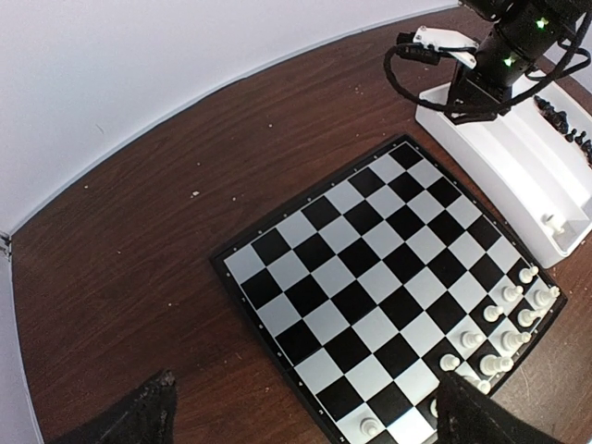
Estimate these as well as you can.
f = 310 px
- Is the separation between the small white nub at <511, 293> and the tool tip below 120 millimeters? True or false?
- False.
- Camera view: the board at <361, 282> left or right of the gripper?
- Right.
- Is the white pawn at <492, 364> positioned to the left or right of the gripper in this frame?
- Right.
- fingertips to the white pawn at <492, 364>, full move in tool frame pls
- Right by 173 millimeters, down by 123 millimeters, forward by 102 millimeters.
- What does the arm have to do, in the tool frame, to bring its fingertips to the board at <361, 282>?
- Right by 51 millimeters, down by 77 millimeters, forward by 181 millimeters.
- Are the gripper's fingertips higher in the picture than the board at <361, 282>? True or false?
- False.
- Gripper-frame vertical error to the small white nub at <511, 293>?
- Down by 78 millimeters.
